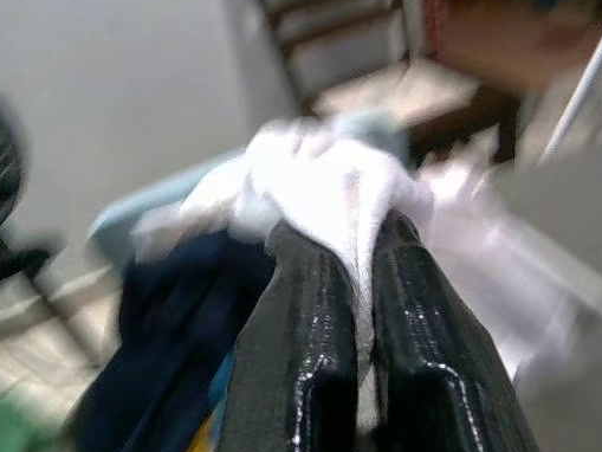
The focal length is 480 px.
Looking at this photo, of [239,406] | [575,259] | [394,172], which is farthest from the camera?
[575,259]

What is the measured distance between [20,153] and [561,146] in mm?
838

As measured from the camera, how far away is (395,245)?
0.075m

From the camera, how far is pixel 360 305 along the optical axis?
0.070 m

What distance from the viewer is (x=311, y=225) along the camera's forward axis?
80 millimetres

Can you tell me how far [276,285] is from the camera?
0.070 m

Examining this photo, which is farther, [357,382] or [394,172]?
[394,172]

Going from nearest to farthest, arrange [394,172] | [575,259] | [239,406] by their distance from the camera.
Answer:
[239,406], [394,172], [575,259]

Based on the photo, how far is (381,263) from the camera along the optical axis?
0.072 m

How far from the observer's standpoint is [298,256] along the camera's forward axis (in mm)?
73

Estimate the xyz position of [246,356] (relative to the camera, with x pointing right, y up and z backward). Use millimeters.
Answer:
(-7, -17, -63)

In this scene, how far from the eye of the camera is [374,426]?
0.216ft

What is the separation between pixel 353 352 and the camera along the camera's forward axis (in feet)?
0.199

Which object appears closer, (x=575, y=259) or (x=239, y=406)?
(x=239, y=406)

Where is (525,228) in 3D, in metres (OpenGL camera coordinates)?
(0.287, -0.004, -0.605)

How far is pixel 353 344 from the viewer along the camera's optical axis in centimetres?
6.1

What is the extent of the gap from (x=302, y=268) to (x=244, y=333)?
12mm

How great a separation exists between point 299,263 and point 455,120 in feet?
2.881

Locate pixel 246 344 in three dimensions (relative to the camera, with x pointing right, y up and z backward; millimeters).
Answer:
(-7, -16, -65)

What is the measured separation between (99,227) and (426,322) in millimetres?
551
